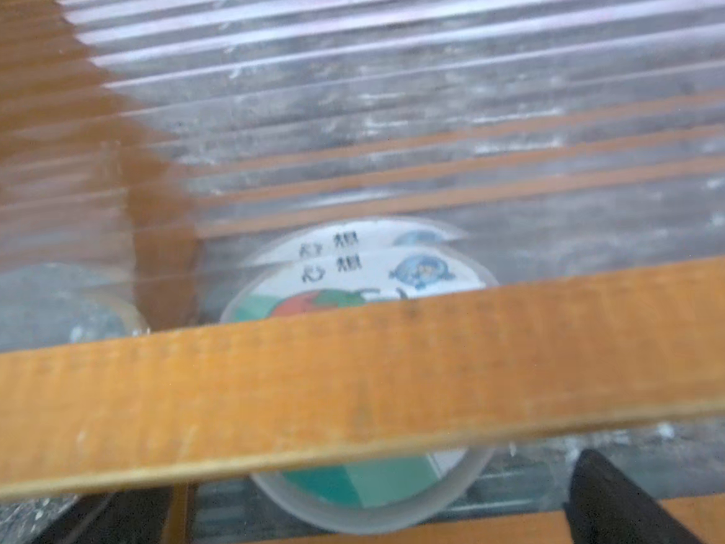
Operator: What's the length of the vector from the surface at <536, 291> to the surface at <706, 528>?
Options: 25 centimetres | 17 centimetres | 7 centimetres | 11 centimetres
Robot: 17 centimetres
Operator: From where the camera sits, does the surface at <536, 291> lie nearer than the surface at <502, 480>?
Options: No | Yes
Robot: Yes
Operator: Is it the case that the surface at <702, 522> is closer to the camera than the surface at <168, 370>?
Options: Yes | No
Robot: No
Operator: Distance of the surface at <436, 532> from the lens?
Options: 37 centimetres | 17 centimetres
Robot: 17 centimetres
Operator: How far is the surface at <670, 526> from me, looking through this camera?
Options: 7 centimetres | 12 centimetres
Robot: 7 centimetres
